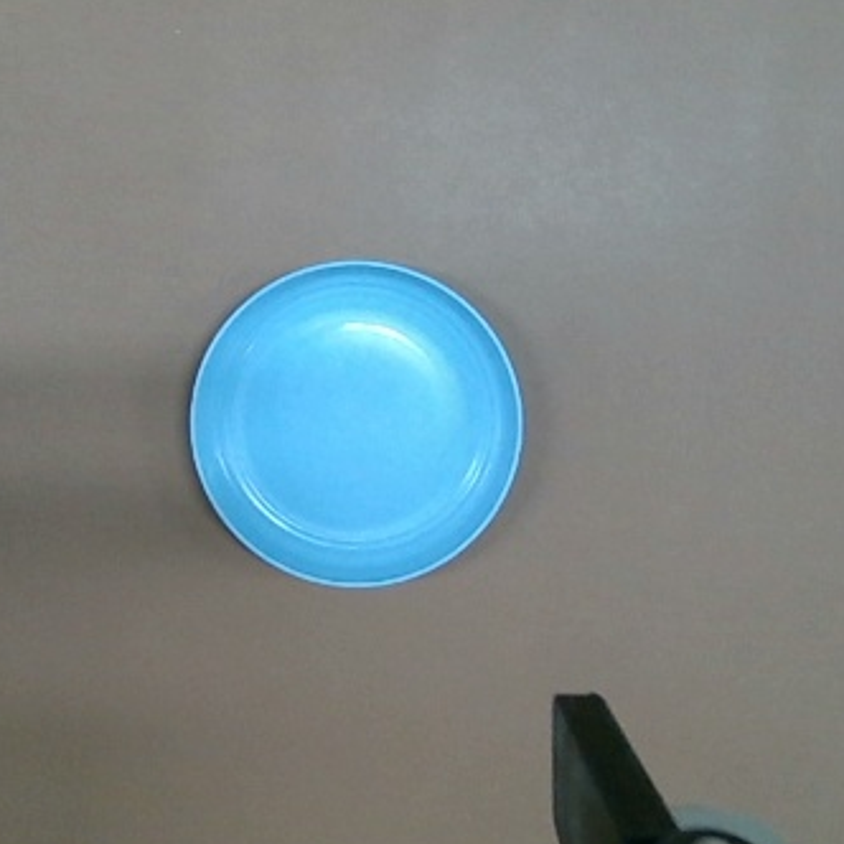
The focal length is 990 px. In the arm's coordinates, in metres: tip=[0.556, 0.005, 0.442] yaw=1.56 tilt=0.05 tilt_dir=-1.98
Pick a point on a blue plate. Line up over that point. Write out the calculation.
Blue plate: pixel (357, 410)
Where the gripper would land: (343, 381)
Error right in the image ≈ 0.008 m
Error up in the image ≈ -0.018 m
Image right, in the arm's axes = (cos(yaw), sin(yaw)) = (cos(1.56), sin(1.56)) = (0.011, 1.000)
Image up, in the arm's axes = (-sin(yaw), cos(yaw)) = (-1.000, 0.011)
Move = error right × image right + error up × image up = 0.008 × (0.011, 1.000) + (-0.018) × (-1.000, 0.011) = (0.018, 0.008) m
Target = tip + move = (0.556, 0.005) + (0.018, 0.008) = (0.574, 0.013) m
Distance to move = √(0.018² + 0.008²) = 0.01970 m
Lined up before the move (within 0.02 m)? 0.01970 < 0.02, so yes
